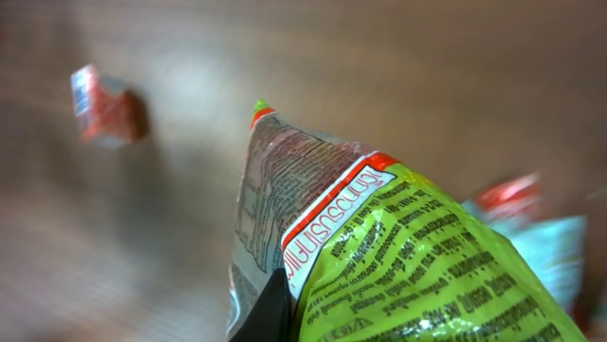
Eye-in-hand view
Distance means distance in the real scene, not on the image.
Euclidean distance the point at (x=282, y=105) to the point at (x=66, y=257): 31.6 cm
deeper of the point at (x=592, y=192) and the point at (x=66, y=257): the point at (x=66, y=257)
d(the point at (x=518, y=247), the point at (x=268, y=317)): 27.8 cm
